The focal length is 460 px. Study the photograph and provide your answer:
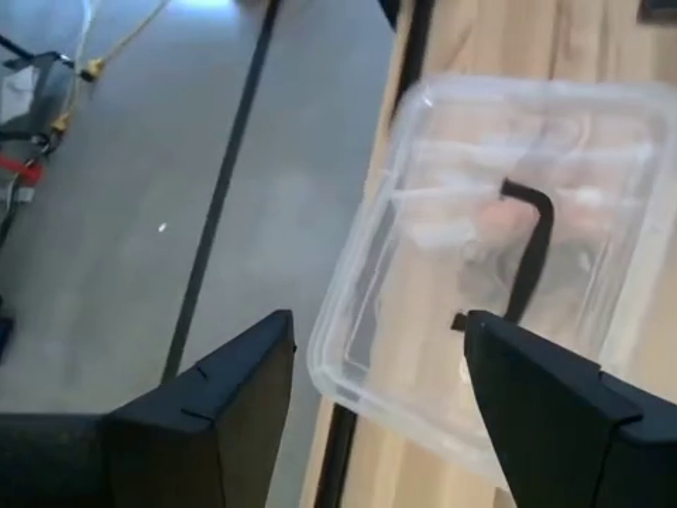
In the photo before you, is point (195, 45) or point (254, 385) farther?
point (195, 45)

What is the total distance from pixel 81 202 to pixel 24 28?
6.379 ft

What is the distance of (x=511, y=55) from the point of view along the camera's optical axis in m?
0.501

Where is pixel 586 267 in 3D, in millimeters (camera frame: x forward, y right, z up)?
(407, 220, -12)

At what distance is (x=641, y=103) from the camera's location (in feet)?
1.399

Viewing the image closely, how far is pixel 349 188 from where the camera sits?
1.560 meters

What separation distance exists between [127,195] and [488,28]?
1.978 meters

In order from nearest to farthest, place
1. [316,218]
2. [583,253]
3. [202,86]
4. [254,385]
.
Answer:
[254,385], [583,253], [316,218], [202,86]

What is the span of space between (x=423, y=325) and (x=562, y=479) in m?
0.397

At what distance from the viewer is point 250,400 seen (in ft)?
0.227

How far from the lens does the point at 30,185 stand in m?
2.575

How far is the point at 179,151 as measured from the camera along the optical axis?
2.044 m

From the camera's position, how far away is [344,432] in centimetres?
45.6

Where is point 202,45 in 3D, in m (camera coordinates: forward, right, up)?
(2.216, -0.667, 1.017)

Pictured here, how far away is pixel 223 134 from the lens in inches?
76.59

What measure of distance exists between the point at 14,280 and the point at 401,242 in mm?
2570

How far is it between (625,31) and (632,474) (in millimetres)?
529

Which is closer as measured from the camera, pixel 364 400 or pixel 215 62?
pixel 364 400

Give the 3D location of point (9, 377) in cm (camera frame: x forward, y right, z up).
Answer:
(210.8, -156.4, -58.6)

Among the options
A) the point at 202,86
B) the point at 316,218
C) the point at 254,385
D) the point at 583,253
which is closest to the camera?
the point at 254,385

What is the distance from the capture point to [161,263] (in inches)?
73.75

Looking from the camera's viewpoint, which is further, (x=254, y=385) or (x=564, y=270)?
(x=564, y=270)

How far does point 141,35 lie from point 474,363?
9.636 ft
